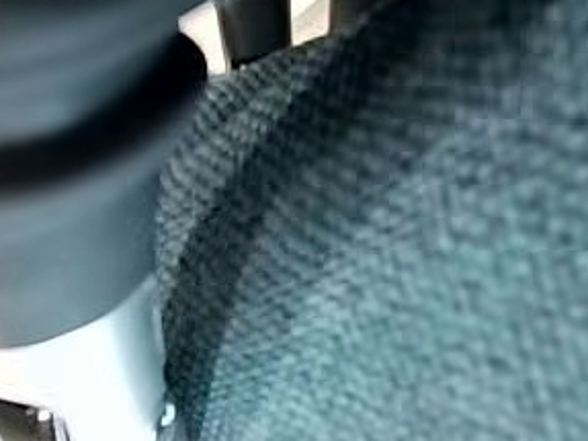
<question>The spot at pixel (148, 349) is how far from the camera? Give it in centimeters.</question>
<answer>8.5 cm</answer>
<question>Compared with the spot at pixel (164, 343), is the spot at pixel (19, 331) farther from the camera?</question>
<answer>no</answer>
<question>how far apart the spot at pixel (207, 163) and the spot at pixel (164, 343)
Give it in centimeters.</question>
<answer>2.9 cm</answer>
<question>What distance is the spot at pixel (230, 425) from the camera at? Give it in centimeters.</question>
<answer>10.0 cm</answer>
